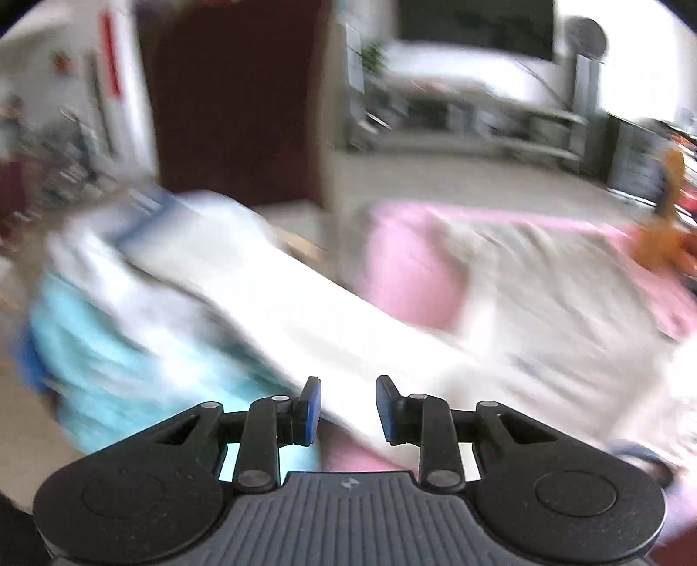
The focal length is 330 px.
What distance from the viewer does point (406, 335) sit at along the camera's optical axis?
12.69 inches

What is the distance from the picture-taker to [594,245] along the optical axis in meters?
0.509

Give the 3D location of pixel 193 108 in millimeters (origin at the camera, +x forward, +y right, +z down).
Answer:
(410, -260, -325)

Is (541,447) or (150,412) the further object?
(150,412)

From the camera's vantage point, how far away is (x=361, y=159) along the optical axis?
79.56 inches

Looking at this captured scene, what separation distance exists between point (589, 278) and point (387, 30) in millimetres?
2223

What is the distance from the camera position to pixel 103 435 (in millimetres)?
207

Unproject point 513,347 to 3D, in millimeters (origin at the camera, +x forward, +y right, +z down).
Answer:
(350, 190, 47)

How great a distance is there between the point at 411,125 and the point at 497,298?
2.071 metres

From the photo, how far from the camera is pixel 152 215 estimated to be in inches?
10.44

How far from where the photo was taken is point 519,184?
170.0cm

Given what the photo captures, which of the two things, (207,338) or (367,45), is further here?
(367,45)

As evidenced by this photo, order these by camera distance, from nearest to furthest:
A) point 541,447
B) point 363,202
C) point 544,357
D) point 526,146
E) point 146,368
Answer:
point 541,447 < point 146,368 < point 544,357 < point 363,202 < point 526,146

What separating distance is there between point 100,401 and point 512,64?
8.731 feet

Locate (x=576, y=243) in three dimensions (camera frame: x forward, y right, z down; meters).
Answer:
(0.511, 0.432, -0.124)

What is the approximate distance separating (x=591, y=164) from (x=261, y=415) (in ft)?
8.963

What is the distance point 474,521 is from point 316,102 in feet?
1.566

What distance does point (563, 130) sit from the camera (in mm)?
1709

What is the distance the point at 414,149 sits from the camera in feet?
7.026

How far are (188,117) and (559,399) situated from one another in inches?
25.82

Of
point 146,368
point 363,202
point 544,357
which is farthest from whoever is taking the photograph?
point 363,202

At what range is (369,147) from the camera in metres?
2.183
